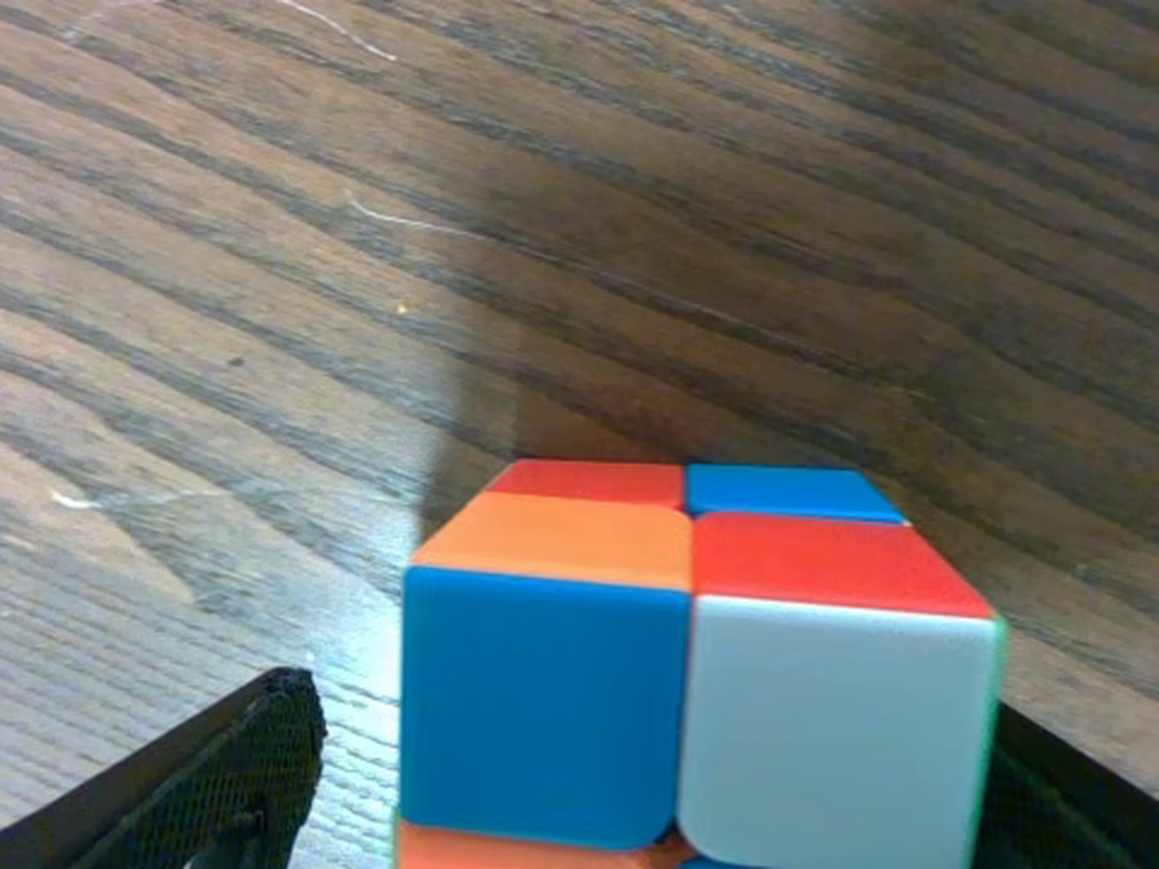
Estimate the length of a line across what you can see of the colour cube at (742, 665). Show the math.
Real span ≈ 5.0 cm
Edges: (404, 665), (1000, 665)
Apparent span = 1000 - 404 = 596 px
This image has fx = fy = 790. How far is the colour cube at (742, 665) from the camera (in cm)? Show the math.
Depth = focal length · real span / apparent span = 790 · 5.0 / 596 = 6.6 cm
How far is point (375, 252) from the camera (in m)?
0.114
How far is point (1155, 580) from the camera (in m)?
0.108
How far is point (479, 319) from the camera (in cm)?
11.4
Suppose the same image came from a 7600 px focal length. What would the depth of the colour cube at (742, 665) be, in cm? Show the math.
Depth = focal length · real span / apparent span = 7600 · 5.0 / 596 = 63.8 cm
